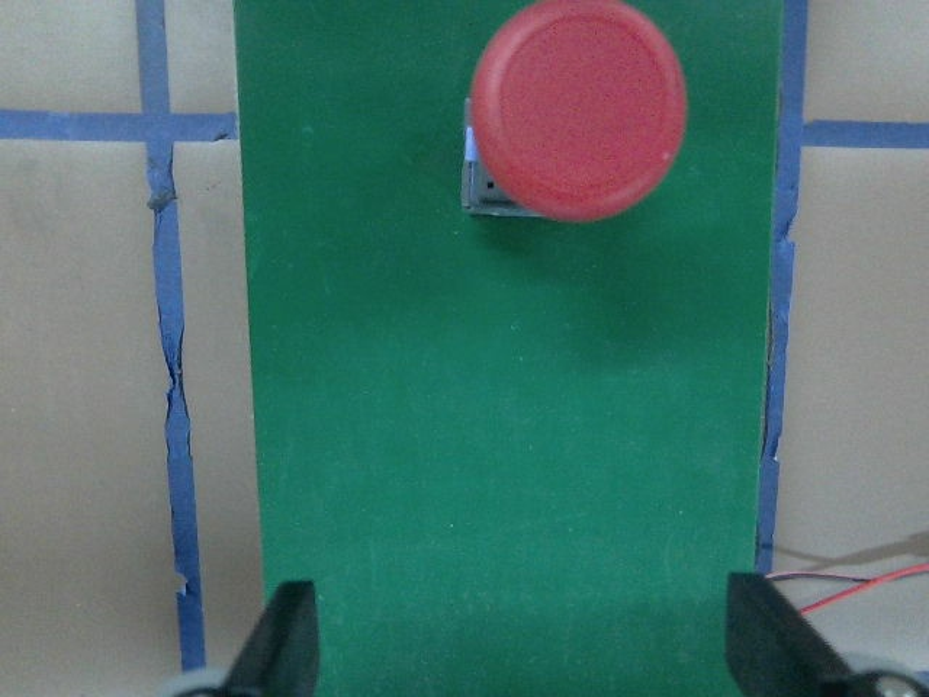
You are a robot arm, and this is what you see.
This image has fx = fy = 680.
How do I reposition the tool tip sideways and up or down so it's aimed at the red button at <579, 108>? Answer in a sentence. Move 0.4in right and 4.2in up.
